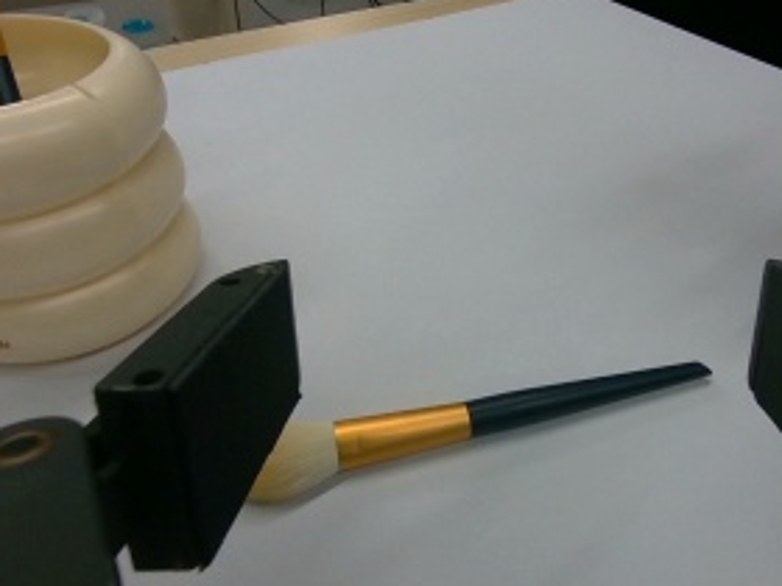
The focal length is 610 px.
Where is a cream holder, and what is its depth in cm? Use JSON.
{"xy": [43, 238], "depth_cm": 19.0}
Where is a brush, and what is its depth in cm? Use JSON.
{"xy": [322, 450], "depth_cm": 19.4}
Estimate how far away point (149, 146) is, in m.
0.209
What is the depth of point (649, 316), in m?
0.276
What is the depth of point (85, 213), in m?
0.197
